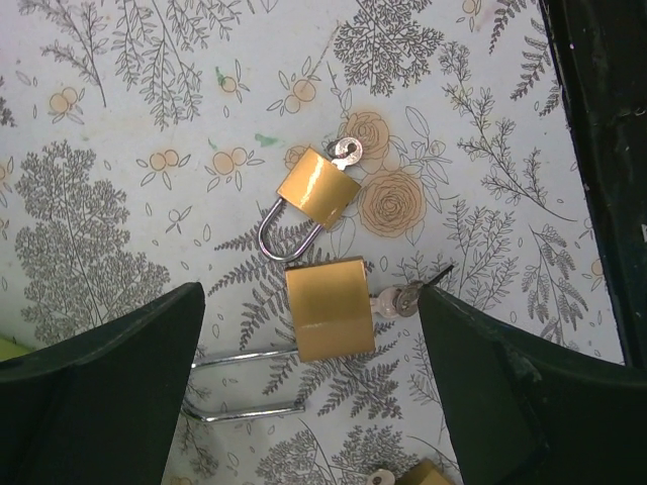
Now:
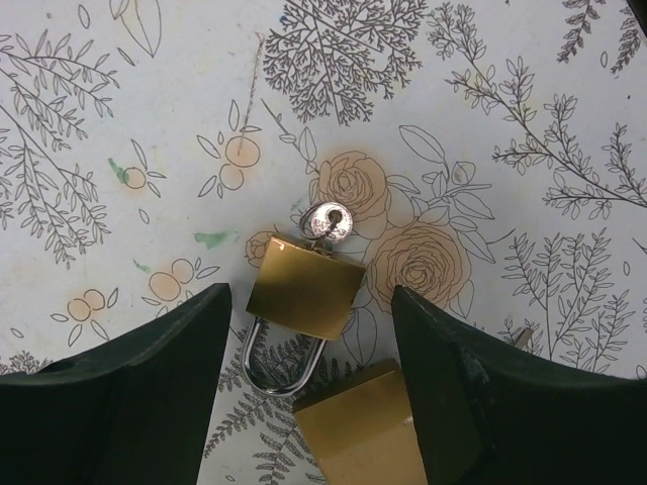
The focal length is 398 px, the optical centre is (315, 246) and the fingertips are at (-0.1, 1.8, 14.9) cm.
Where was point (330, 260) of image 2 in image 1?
[343, 174]
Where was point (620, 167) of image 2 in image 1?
[531, 175]
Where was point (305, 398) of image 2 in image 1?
[294, 268]
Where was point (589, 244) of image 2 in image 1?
[502, 219]
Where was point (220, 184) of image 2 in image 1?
[283, 106]
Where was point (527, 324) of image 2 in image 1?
[451, 261]
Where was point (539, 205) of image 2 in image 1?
[477, 184]
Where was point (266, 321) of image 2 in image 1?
[284, 207]
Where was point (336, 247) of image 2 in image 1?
[347, 168]
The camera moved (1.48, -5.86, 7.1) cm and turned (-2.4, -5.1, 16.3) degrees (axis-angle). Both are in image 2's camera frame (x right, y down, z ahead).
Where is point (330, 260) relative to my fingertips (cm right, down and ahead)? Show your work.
In image 1: (343, 174)
Lens distortion: small
With the camera's turn undone = (343, 174) rotated by (2.4, 5.1, -16.3) degrees = (355, 146)
Disparity in y = 146 - 260 = -114 px
Pixels from centre = 146 - 246 = -100 px
Depth = (focal length * move down - pixels from centre * move ahead) / disparity = (398 * (-5.86) - (-100) * 7.1) / (-114) = (-2332.28 - (-710)) / (-114) = -1622.28 / (-114) = 14.2 cm
Right of the camera = (x - centre x) * depth / focal length = (330 - 315) * 14.2 / 398 = 0.5 cm
Down from the camera = (y - centre y) * depth / focal length = (260 - 246) * 14.2 / 398 = 0.5 cm
Offset = (right, down, depth) - fingertips = (0.5, 0.5, 14.2) - (-0.1, 1.8, 14.9) = (0.6, -1.3, -0.7) cm
Would closing now pinch that exact spot? maybe
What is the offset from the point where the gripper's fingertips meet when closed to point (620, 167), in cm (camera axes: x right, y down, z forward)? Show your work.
In image 1: (531, 175)
Lens distortion: small
With the camera's turn undone = (531, 175) rotated by (2.4, 5.1, -16.3) degrees = (548, 87)
Disparity in y = 87 - 167 = -80 px
Pixels from centre = 87 - 246 = -159 px
Depth = (focal length * move down - pixels from centre * move ahead) / disparity = (398 * (-5.86) - (-159) * 7.1) / (-80) = (-2332.28 - (-1128.9)) / (-80) = -1203.38 / (-80) = 15.0 cm
Right of the camera ~ 11.7 cm
Down from the camera ~ -3.0 cm
Offset = (right, down, depth) - fingertips = (11.7, -3.0, 15.0) - (-0.1, 1.8, 14.9) = (11.8, -4.8, 0.1) cm
Would closing now pinch that exact spot? no
